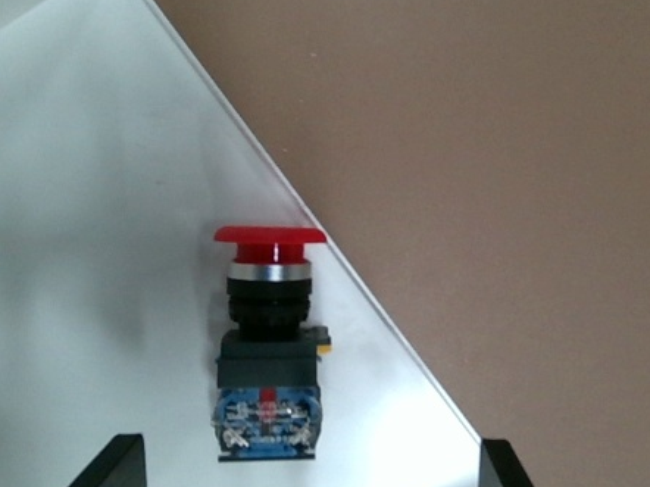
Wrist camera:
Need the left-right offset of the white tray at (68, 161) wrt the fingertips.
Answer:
Something like 9.9 cm left.
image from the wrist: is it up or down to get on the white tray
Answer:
That's a move up.
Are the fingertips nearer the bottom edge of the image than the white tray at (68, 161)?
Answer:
Yes.
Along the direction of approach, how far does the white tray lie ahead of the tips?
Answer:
Close to 6.6 cm.
